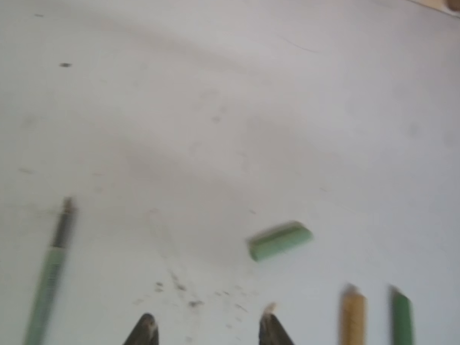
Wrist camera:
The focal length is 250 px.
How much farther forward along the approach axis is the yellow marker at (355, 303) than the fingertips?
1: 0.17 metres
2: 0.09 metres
2
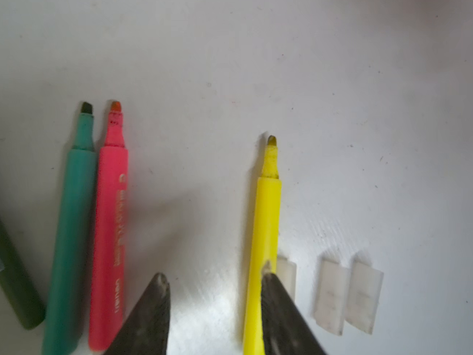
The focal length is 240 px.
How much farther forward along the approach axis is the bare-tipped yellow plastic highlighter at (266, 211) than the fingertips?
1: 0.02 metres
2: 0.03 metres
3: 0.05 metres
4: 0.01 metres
3
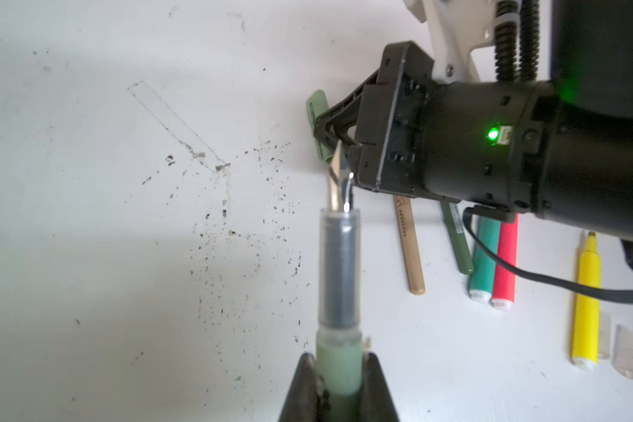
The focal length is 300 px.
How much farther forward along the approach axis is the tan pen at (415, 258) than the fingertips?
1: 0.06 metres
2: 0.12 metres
2
